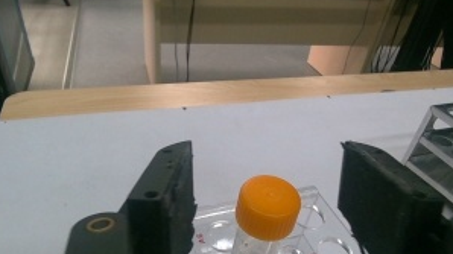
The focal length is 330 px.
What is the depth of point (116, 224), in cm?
7.0
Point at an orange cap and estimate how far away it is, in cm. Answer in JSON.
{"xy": [266, 209], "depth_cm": 10.4}
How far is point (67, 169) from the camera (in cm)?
28.1
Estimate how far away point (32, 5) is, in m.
2.821
